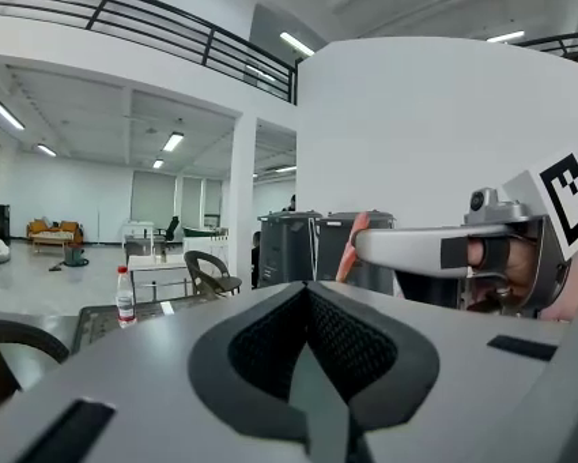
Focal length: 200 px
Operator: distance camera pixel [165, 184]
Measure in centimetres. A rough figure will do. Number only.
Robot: 581
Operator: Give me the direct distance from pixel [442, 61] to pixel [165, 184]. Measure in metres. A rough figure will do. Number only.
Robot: 7.08
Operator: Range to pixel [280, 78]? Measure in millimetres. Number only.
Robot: 2715
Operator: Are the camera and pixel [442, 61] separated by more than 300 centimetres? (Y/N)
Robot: N
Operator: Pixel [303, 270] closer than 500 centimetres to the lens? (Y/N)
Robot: Y
